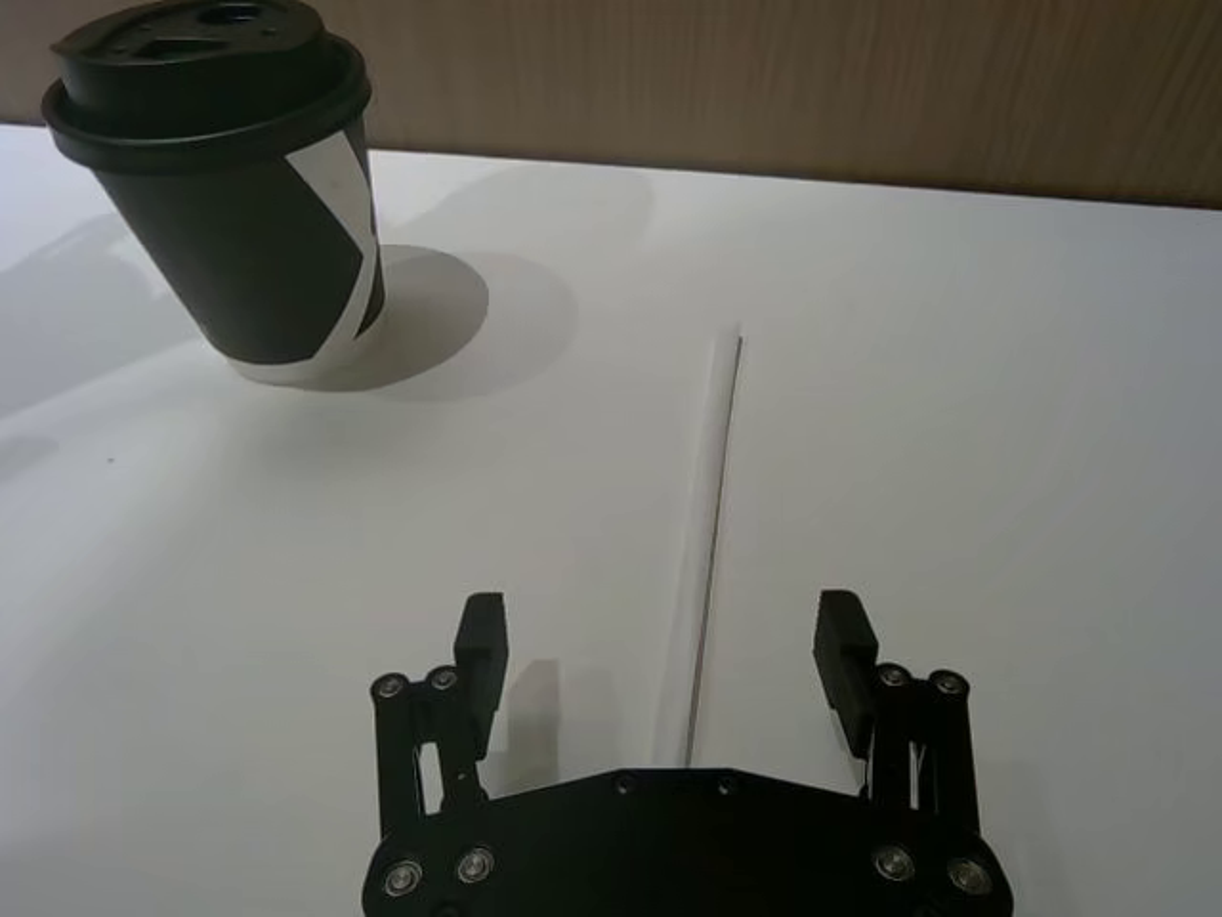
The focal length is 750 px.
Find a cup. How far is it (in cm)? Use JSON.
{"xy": [214, 113], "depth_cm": 19.6}
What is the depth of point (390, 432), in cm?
25.8
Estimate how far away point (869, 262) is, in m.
0.33
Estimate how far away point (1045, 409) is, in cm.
27.1
